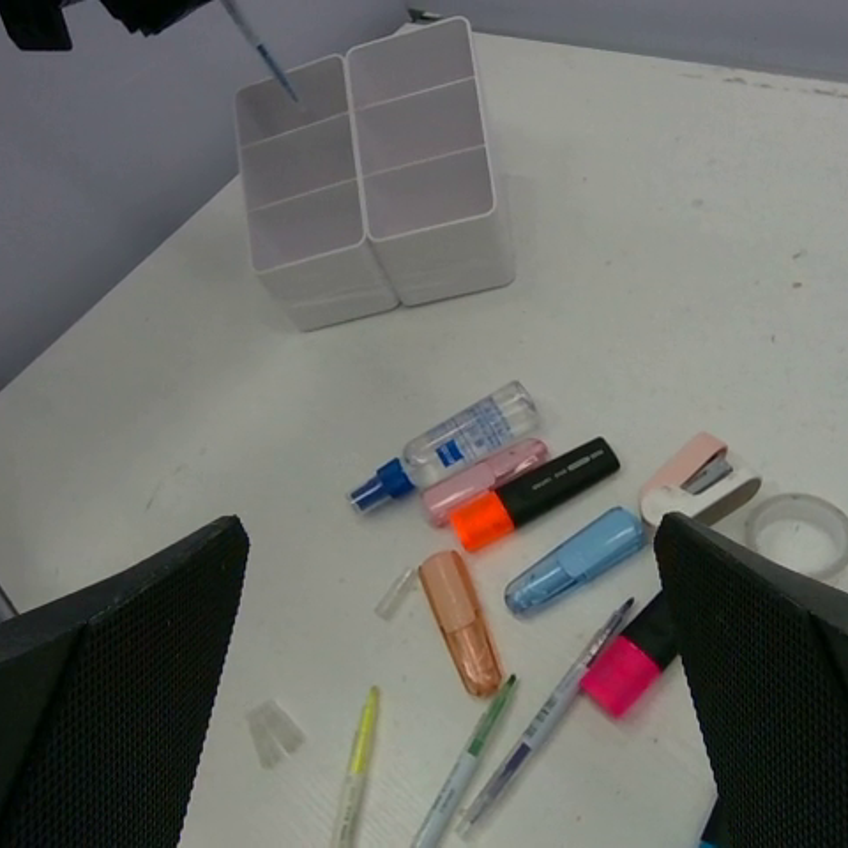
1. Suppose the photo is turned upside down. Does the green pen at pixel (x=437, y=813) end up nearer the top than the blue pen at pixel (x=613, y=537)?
Yes
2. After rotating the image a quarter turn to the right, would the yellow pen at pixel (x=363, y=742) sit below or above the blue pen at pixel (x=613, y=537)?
Above
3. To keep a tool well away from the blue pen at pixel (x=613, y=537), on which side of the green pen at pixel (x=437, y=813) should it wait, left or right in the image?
Left
